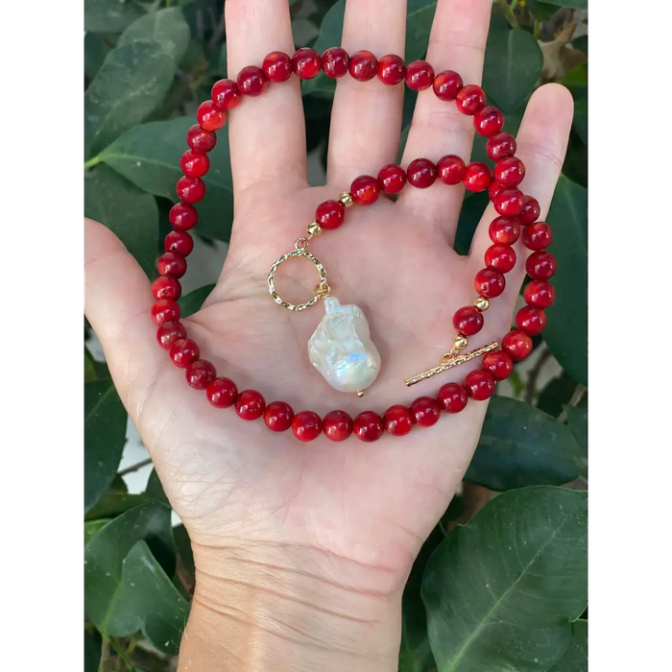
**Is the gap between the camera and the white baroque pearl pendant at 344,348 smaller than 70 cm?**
yes

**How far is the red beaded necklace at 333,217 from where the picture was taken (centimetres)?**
32.5

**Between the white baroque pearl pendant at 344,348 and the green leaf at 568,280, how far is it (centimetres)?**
7.9

